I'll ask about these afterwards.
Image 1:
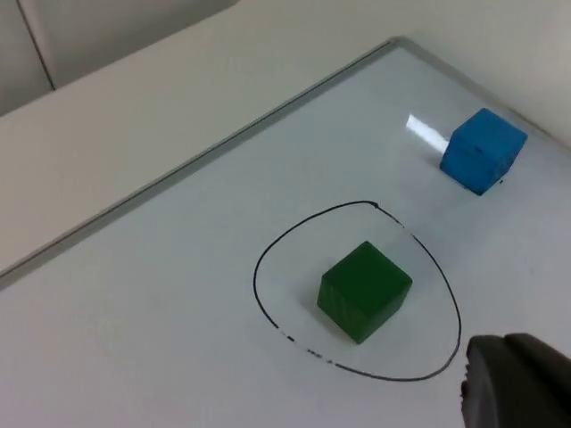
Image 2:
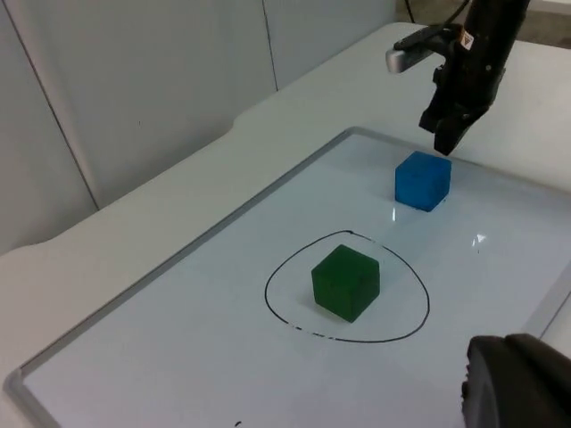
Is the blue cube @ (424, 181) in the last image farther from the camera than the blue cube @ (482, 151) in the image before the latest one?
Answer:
Yes.
